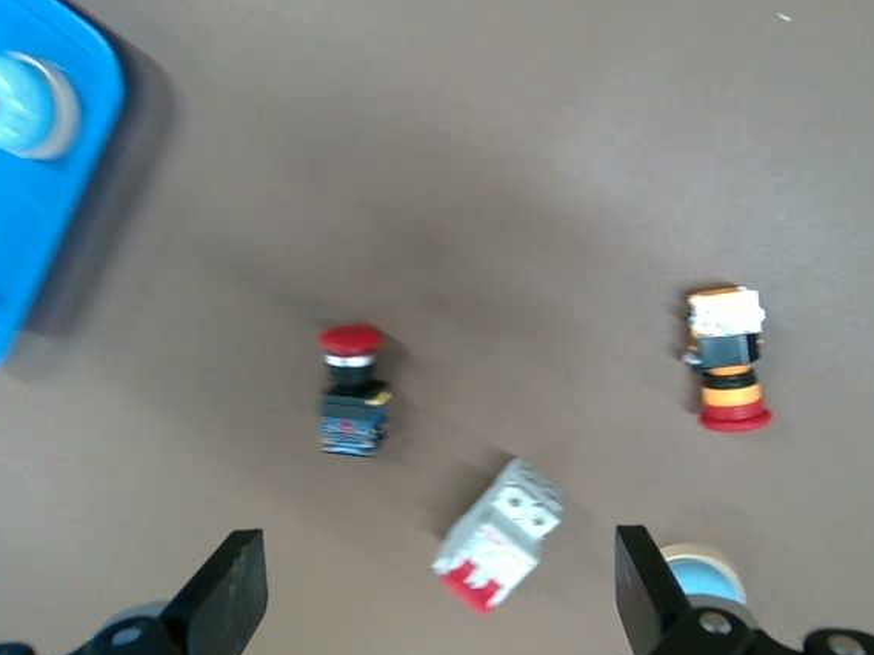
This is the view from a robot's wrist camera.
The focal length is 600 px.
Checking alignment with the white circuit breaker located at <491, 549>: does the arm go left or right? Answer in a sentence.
The side of the gripper that the white circuit breaker located at <491, 549> is on is the right.

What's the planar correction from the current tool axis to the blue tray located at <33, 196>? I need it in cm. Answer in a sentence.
The in-plane displacement from the gripper axis to the blue tray located at <33, 196> amounts to 29.9 centimeters left and 11.7 centimeters up.

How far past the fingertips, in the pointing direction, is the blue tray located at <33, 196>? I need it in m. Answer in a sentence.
Along the gripper's pointing direction, the blue tray located at <33, 196> lies ahead of the fingertips by 0.267 meters.

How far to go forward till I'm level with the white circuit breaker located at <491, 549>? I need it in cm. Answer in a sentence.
The forward distance from the fingertips along the gripper's axis to the white circuit breaker located at <491, 549> is 15.5 centimeters.

